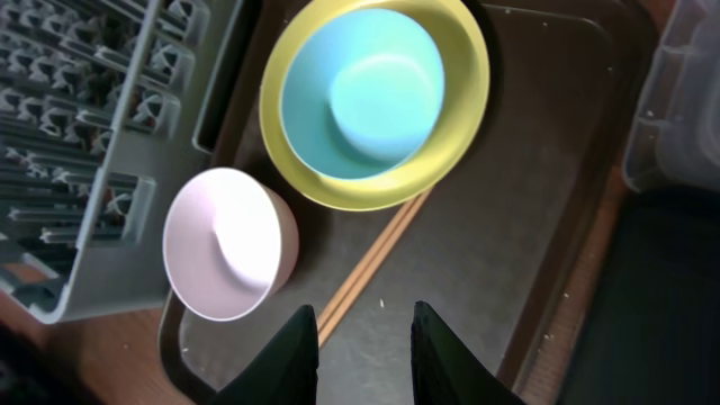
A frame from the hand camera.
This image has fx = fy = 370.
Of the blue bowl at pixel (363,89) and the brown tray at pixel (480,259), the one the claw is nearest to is the brown tray.
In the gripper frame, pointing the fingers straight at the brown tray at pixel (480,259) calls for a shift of 87 mm right and 73 mm down.
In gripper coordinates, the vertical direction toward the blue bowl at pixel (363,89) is up.
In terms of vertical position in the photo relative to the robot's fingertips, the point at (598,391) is further down.
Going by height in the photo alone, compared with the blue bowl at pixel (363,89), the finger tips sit lower.
